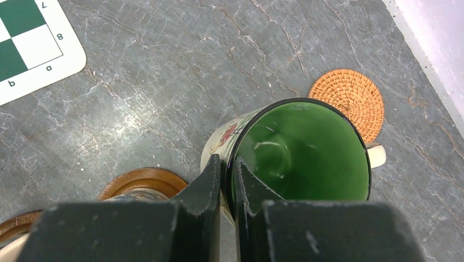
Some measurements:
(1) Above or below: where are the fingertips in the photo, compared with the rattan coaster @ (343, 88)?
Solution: below
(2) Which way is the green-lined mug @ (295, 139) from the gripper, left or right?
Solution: right
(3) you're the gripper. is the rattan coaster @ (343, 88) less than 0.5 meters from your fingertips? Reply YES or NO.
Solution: YES
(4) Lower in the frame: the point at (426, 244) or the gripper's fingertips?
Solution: the point at (426, 244)
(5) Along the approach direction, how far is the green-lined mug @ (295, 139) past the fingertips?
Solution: 1.6 inches
